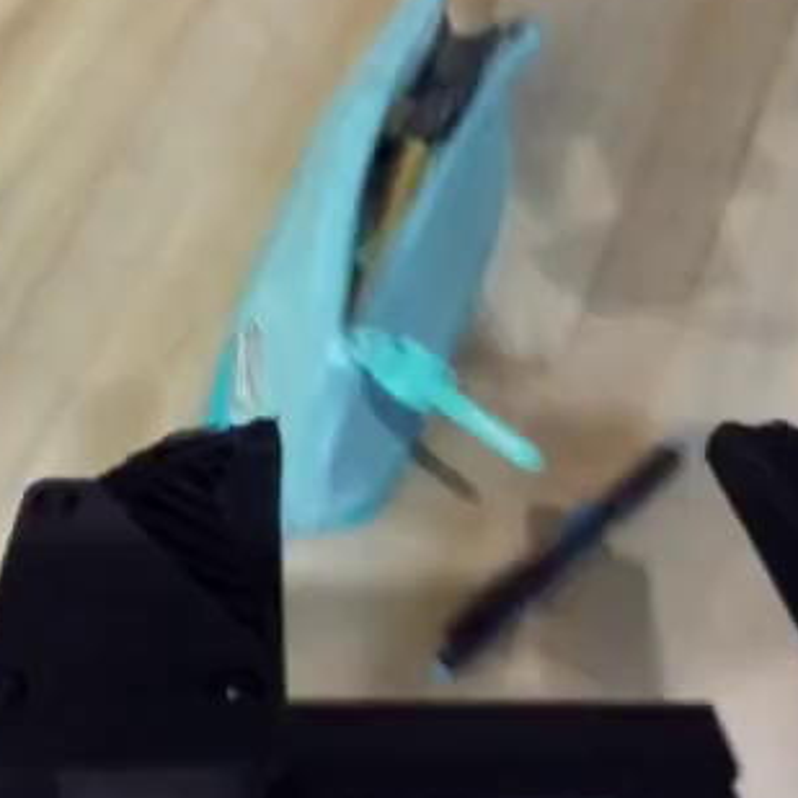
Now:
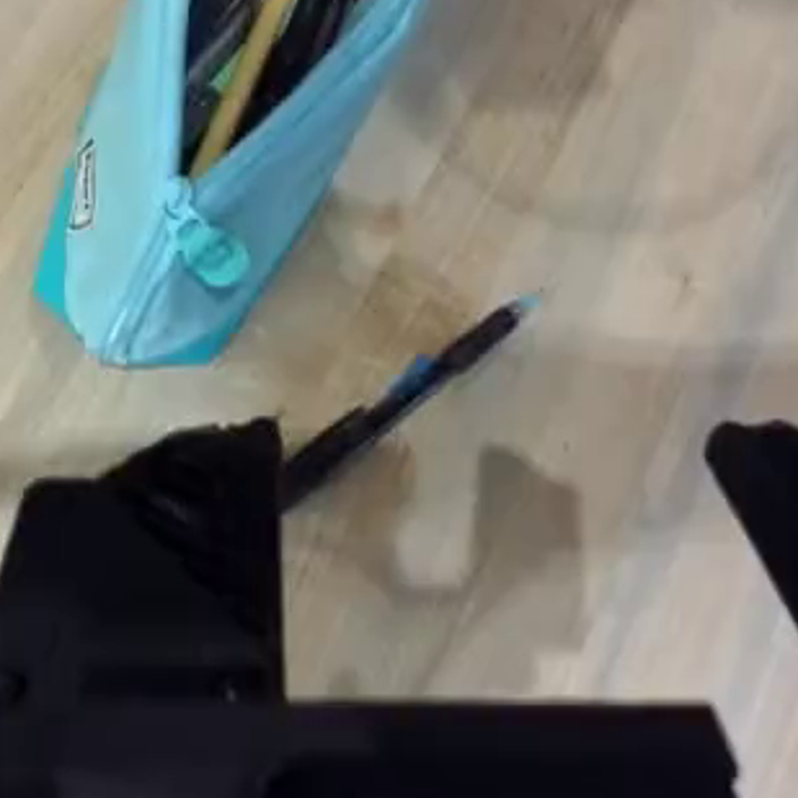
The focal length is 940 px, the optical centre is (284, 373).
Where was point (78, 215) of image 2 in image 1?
[241, 395]
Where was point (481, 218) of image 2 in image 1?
[628, 360]
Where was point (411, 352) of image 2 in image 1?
[572, 498]
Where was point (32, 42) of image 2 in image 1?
[177, 234]
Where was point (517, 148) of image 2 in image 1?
[656, 288]
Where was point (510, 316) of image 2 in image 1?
[673, 457]
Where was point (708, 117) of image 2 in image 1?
out of view
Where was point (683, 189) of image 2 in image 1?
out of view
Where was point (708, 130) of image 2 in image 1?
out of view
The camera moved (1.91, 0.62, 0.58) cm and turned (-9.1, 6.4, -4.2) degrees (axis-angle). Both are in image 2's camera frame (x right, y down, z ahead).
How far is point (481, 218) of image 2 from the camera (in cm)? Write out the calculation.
Match in image 1: (628, 360)
Lens distortion: small
Without the rotation = (628, 360) rotated by (9.1, -6.4, 4.2) degrees = (522, 233)
Shift in x = 522 - 481 = 41 px
Pixels from centre = 522 - 284 = 238 px
Depth = (focal length * move right - pixels from centre * move ahead) / shift = (940 * 1.91 - 238 * 0.58) / 41 = (1795.4 - 138.04) / 41 = 1657.36 / 41 = 40.4 cm
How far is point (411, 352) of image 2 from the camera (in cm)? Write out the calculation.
Match in image 1: (572, 498)
Lens distortion: small
Without the rotation = (572, 498) rotated by (9.1, -6.4, 4.2) degrees = (454, 363)
Shift in x = 454 - 411 = 43 px
Pixels from centre = 454 - 284 = 170 px
Depth = (focal length * move right - pixels from centre * move ahead) / shift = (940 * 1.91 - 170 * 0.58) / 43 = (1795.4 - 98.6) / 43 = 1696.8 / 43 = 39.5 cm
